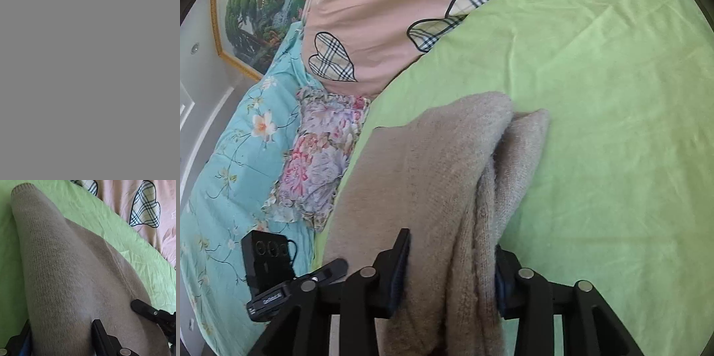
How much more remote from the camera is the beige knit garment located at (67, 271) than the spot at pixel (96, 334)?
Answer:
Compared with the spot at pixel (96, 334), the beige knit garment located at (67, 271) is farther from the lens by 2.4 cm.
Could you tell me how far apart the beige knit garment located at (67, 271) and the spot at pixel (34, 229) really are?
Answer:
The segment joining the beige knit garment located at (67, 271) and the spot at pixel (34, 229) has a length of 6.0 cm.
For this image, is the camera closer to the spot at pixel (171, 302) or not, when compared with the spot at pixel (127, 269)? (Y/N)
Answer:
N
